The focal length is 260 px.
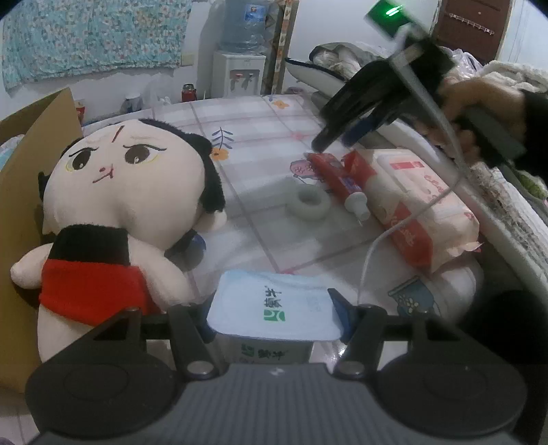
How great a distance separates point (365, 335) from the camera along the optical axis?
7.3cm

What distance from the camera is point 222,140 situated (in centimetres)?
35.4

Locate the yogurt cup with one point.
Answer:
(274, 308)

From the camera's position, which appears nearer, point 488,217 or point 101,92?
point 488,217

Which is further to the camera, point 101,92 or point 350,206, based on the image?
point 101,92

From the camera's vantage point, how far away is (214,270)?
21.3 cm

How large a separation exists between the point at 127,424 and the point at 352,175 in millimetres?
319

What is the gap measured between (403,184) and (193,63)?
1619mm

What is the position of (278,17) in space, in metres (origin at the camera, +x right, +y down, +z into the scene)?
(0.018, -1.282, 1.130)

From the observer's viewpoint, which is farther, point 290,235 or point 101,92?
point 101,92

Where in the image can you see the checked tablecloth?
(257, 137)

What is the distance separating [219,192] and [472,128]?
228mm

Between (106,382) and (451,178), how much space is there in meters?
0.373

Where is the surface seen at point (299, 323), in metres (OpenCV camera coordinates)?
(0.009, 0.037, 0.098)

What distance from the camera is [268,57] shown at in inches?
52.40

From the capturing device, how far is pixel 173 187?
0.495ft

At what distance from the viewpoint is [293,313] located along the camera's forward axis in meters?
0.102

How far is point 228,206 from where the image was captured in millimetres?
268

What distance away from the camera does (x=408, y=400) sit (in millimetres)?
42
